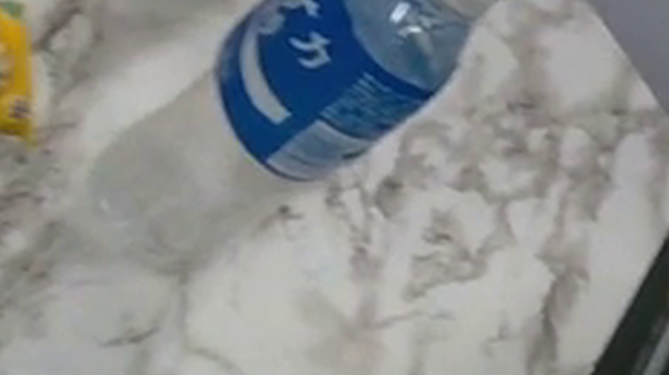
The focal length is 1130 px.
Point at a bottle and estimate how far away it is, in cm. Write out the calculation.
Location: (356, 38)
Opposite edges: (254, 6), (364, 150)
Size in the image = √((364 - 254)² + (150 - 6)²) = 181 px
Physical size ≈ 5.9 cm
Depth = focal length × physical size / size in the image = 1130 × 5.9 / 181 = 36.8 cm
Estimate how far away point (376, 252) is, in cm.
56.0
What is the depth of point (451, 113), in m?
0.64
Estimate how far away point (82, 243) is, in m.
0.44
